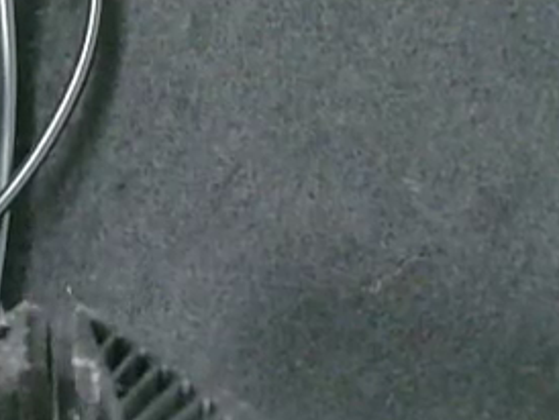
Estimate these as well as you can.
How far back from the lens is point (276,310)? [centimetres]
17.7 cm
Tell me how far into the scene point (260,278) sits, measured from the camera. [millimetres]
177 mm
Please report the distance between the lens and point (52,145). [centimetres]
16.7 cm
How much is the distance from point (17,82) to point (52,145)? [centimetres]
1.6 cm
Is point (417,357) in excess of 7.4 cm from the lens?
yes
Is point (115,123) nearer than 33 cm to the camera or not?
yes
